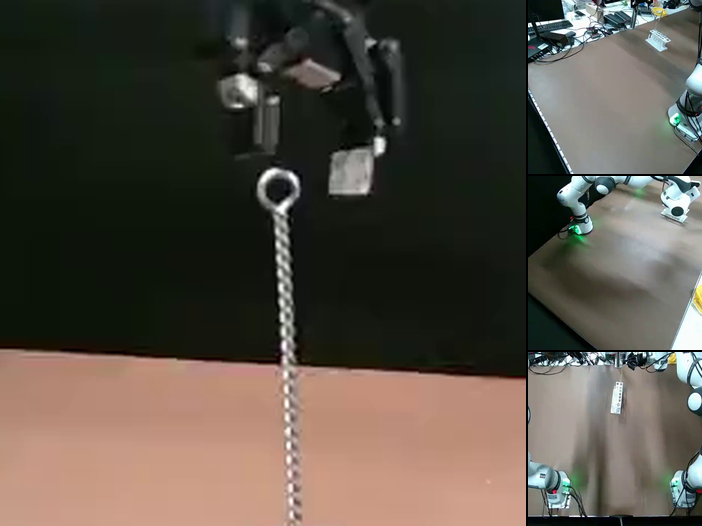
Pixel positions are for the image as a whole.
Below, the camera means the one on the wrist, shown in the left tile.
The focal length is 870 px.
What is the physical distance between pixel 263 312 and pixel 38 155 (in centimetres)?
42.9

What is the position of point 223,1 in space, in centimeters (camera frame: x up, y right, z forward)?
(15.6, -2.3, 52.1)

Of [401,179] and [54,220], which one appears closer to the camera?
[401,179]

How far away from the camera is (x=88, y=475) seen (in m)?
0.972

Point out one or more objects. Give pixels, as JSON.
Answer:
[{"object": "test tube brush", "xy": [289, 379]}]

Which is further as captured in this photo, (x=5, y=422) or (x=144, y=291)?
(x=144, y=291)

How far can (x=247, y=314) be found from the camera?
139.0cm

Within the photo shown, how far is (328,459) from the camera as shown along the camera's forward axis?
101.7cm

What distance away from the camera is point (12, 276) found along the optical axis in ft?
4.743

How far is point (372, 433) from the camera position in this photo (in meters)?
1.102

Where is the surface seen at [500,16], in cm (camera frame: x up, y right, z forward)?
(36.2, 34.9, 124.8)

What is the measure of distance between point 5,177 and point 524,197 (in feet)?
2.668

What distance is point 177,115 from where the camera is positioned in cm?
135.5

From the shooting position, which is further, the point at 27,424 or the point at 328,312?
the point at 328,312

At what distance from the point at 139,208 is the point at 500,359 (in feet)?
2.014

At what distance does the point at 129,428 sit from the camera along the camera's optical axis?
111.6 centimetres

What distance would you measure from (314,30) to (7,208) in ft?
3.296

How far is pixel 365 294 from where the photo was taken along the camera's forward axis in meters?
1.353
